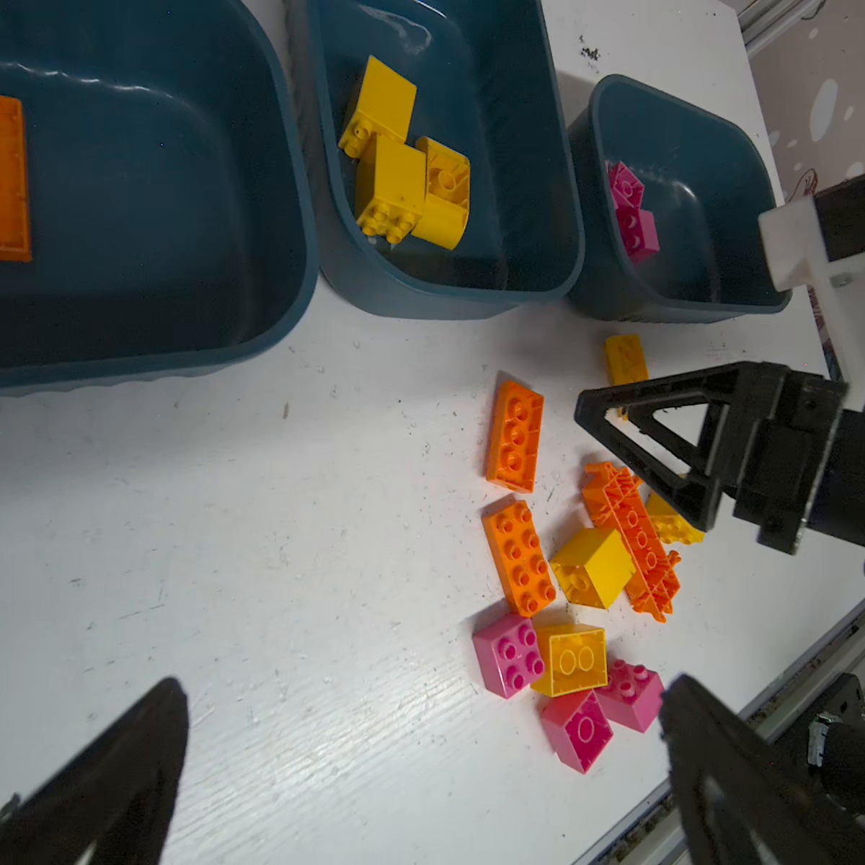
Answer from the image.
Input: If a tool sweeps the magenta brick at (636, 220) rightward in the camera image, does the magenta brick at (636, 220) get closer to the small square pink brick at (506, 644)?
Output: no
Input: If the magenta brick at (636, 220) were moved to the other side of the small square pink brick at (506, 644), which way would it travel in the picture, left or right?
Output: left
